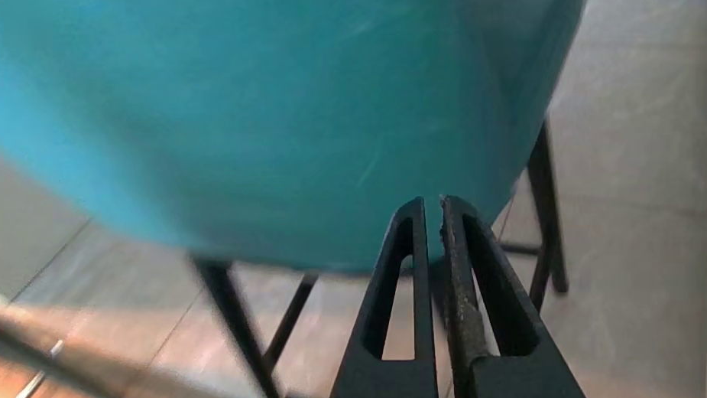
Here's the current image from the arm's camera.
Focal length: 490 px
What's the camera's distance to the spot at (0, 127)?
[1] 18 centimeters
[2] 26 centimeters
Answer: 2
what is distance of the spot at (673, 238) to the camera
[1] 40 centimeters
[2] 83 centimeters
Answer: 2
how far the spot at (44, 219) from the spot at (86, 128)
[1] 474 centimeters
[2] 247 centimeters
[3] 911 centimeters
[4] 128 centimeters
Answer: 4
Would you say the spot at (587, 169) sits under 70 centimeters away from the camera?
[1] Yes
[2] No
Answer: 2
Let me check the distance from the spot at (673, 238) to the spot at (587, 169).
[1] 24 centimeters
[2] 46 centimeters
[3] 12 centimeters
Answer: 1
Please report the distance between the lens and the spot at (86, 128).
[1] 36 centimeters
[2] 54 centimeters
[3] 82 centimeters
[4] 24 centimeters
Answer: 4
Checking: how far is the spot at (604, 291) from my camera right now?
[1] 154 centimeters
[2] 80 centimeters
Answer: 2
